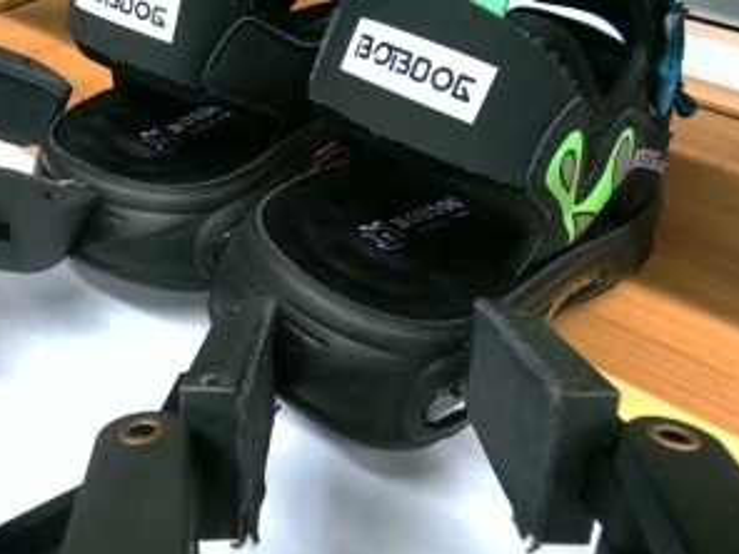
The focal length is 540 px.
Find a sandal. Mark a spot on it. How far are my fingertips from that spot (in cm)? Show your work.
Where the fingertips would meet: pixel (361, 331), depth ≈ 11.2 cm
Sandal: pixel (185, 143), depth ≈ 15.2 cm
Forward = object depth - fingertip depth = 15.2 - 11.2 = 4.0 cm
Right of the fingertips ≈ -4.6 cm
Down from the fingertips ≈ -5.0 cm
Straight-line distance = √(forward² + right² + down²) = √(4.0² + (-4.6)² + (-5.0)²) = 7.9 cm
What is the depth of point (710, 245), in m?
0.196
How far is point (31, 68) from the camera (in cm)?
14.7
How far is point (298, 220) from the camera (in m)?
0.107
